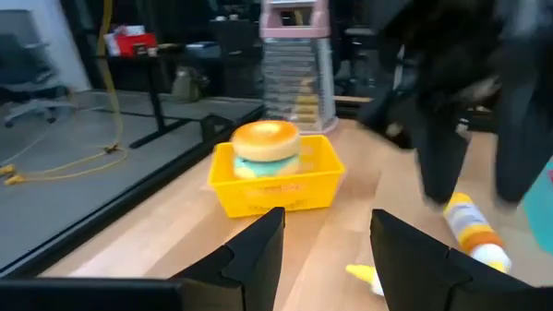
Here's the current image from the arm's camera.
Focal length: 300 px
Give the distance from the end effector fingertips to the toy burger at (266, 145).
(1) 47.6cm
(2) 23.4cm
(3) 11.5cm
2

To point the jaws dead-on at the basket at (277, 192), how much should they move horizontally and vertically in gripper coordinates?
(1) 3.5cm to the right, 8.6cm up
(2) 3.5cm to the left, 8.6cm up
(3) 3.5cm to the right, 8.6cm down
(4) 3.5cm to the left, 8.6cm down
4

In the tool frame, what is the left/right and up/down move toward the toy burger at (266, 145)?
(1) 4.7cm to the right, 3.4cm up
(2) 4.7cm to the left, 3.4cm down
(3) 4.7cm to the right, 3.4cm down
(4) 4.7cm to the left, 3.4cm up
2

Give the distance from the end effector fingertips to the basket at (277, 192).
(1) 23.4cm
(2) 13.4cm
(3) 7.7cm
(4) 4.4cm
1

